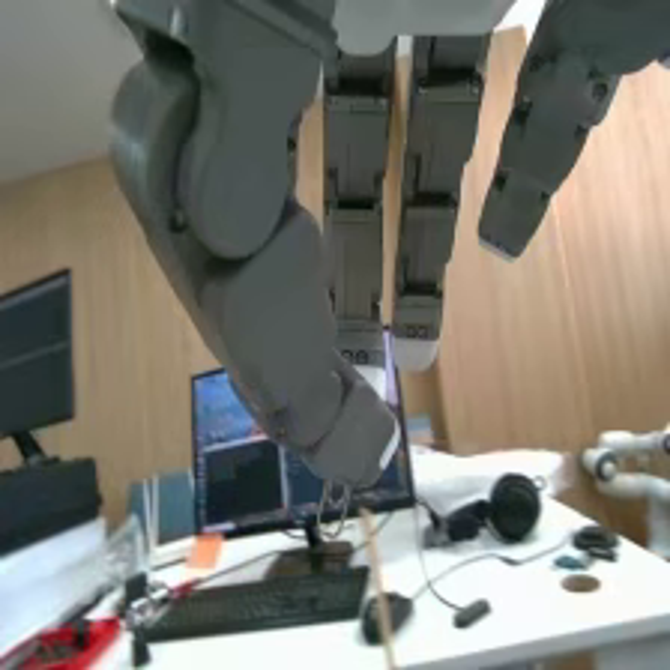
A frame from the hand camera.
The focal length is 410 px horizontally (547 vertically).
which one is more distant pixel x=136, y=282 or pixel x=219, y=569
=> The more distant is pixel x=136, y=282.
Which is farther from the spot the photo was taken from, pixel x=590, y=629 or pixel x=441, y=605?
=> Pixel x=441, y=605 is deeper.
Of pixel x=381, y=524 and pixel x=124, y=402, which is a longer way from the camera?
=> Pixel x=124, y=402, by depth.
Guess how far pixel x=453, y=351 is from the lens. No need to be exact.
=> 2.46 m.
